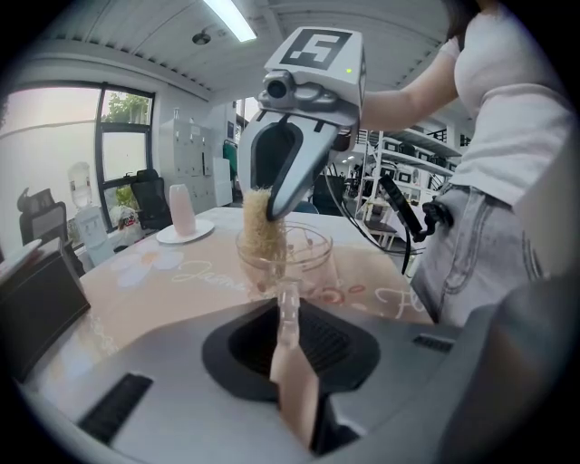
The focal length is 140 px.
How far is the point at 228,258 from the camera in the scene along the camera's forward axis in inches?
9.18

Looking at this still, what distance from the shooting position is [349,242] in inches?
12.31

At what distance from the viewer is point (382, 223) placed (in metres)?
1.732

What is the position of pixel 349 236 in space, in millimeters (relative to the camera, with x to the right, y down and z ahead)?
(167, 13, 349)

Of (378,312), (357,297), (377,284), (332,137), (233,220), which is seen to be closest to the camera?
(332,137)

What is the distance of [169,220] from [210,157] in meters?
1.385

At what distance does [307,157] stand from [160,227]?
7.025 ft

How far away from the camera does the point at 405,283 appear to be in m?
0.178

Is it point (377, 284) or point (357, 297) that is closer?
point (357, 297)

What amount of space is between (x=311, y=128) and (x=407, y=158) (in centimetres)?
239.6

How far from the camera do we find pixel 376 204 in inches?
71.96

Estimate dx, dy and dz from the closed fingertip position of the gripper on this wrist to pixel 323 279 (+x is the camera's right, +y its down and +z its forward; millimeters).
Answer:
(46, 19, 86)

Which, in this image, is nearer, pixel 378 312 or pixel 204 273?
pixel 378 312

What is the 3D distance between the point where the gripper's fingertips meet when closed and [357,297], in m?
0.107

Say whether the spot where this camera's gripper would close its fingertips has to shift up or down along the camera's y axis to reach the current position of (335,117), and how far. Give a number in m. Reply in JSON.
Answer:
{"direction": "up", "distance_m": 0.152}

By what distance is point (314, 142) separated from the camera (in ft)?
0.343

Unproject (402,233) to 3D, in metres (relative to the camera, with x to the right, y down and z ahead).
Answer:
(1.381, 0.025, 1.352)

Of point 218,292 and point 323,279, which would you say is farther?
point 323,279

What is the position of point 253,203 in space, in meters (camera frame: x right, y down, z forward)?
(-0.028, -0.023, 0.108)

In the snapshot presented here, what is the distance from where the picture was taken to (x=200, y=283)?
17.2 cm

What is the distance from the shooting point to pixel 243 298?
0.157 metres

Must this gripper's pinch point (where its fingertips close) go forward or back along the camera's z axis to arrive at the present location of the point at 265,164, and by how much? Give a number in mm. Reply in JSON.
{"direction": "forward", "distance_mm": 24}

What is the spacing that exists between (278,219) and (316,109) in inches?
4.27

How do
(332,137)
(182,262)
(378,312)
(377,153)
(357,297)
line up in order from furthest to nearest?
1. (377,153)
2. (182,262)
3. (357,297)
4. (378,312)
5. (332,137)

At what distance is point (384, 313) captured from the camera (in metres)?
0.134

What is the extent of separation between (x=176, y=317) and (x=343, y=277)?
0.232 meters

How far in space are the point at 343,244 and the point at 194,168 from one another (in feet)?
8.174
